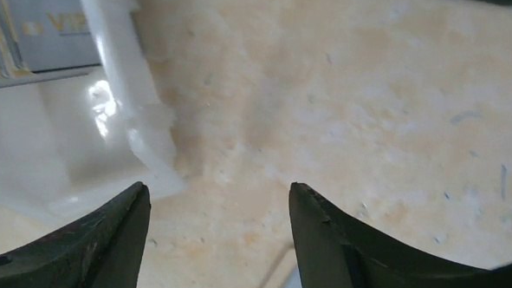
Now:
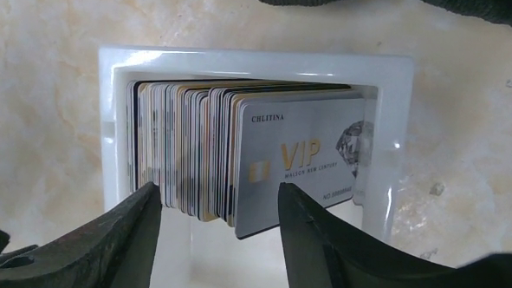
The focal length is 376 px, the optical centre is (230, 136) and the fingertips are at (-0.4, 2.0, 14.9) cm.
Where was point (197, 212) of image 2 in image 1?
[6, 72]
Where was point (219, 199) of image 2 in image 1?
[13, 55]
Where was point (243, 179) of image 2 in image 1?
[19, 33]
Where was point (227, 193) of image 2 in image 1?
[15, 49]
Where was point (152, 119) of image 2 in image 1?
out of view
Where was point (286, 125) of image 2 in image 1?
[45, 1]
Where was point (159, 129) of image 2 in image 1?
out of view
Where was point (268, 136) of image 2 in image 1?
[32, 6]
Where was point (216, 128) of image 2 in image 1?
out of view
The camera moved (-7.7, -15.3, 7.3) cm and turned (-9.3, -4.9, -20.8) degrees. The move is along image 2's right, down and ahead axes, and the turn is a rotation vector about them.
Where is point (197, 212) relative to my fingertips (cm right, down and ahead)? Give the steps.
Same point in image 1: (6, 72)
Lens distortion: small
With the camera's turn undone = (6, 72) rotated by (9.3, 4.9, 20.8) degrees = (84, -60)
Shift in y = -60 - 212 = -272 px
Pixels from centre = -60 - 136 = -196 px
Depth = (focal length * move down - pixels from centre * move ahead) / shift = (376 * (-15.3) - (-196) * 7.3) / (-272) = (-5752.8 - (-1430.8)) / (-272) = -4322 / (-272) = 15.9 cm
Right of the camera = (x - centre x) * depth / focal length = (197 - 230) * 15.9 / 376 = -1.4 cm
Down from the camera = (y - centre y) * depth / focal length = (212 - 136) * 15.9 / 376 = 3.2 cm
Offset = (right, down, depth) - fingertips = (-1.4, 3.2, 15.9) - (-0.4, 2.0, 14.9) = (-1.0, 1.2, 1.0) cm
Would the fingertips close on that exact spot? maybe
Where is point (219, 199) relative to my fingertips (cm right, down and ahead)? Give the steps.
Same point in image 1: (13, 55)
Lens distortion: small
With the camera's turn undone = (13, 55) rotated by (9.3, 4.9, 20.8) degrees = (95, -75)
Shift in y = -75 - 199 = -274 px
Pixels from centre = -75 - 136 = -211 px
Depth = (focal length * move down - pixels from centre * move ahead) / shift = (376 * (-15.3) - (-211) * 7.3) / (-274) = (-5752.8 - (-1540.3)) / (-274) = -4212.5 / (-274) = 15.4 cm
Right of the camera = (x - centre x) * depth / focal length = (219 - 230) * 15.4 / 376 = -0.5 cm
Down from the camera = (y - centre y) * depth / focal length = (199 - 136) * 15.4 / 376 = 2.6 cm
Offset = (right, down, depth) - fingertips = (-0.5, 2.6, 15.4) - (-0.4, 2.0, 14.9) = (-0.1, 0.6, 0.5) cm
Would the fingertips close on that exact spot? yes
